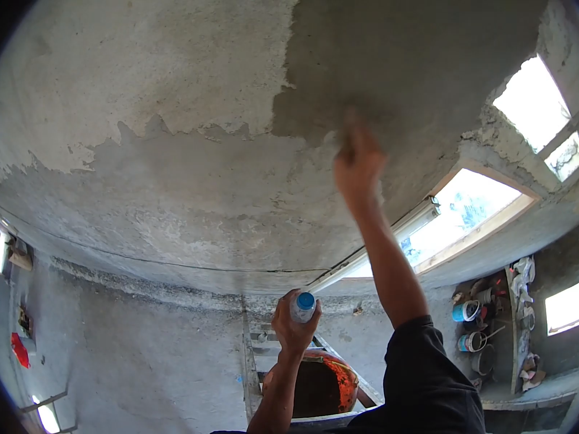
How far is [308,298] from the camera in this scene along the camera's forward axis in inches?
14.94

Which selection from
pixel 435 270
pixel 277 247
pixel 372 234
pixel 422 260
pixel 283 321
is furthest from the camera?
pixel 422 260

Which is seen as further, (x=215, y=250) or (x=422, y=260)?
(x=422, y=260)

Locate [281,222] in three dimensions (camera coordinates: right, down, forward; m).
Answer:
(-0.025, 0.017, 0.719)

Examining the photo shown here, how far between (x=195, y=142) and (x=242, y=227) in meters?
0.390

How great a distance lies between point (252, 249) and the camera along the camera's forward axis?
0.931m

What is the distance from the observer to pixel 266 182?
539mm

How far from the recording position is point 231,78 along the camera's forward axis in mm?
296

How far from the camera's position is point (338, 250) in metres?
0.969

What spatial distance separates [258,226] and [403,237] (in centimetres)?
49.0

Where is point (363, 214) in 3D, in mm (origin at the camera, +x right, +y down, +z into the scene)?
(107, -3, 314)

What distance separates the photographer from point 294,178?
1.710 feet

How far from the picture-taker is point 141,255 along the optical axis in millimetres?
1051

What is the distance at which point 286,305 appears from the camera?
1.307 ft

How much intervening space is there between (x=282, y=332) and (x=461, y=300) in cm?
318.5

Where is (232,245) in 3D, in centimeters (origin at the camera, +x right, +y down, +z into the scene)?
(-23.4, 11.4, 88.5)

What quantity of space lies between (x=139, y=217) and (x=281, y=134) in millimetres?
612

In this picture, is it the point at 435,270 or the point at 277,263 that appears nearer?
the point at 277,263

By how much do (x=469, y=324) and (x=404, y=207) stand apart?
2.991m

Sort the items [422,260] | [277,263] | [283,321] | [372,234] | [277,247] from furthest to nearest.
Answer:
[422,260], [277,263], [277,247], [283,321], [372,234]

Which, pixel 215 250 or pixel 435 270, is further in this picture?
pixel 435 270

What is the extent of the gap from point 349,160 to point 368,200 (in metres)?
0.065

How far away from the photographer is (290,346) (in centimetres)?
37.2
